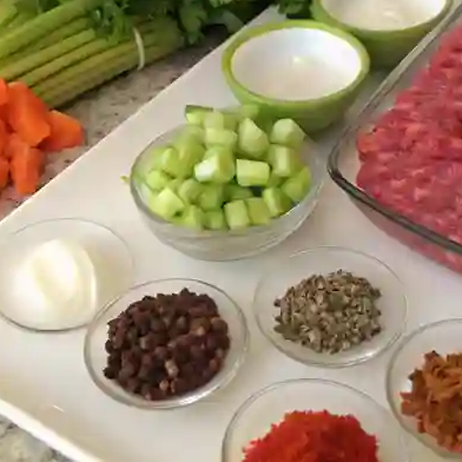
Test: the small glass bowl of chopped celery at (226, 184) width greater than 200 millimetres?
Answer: Nope
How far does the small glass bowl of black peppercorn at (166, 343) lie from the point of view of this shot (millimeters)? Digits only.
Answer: 765
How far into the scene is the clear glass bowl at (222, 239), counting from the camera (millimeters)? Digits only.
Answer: 810
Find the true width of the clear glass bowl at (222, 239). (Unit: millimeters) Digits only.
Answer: 85
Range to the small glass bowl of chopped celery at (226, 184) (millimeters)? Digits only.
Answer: 829
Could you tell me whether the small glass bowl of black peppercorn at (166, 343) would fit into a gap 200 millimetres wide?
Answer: Yep
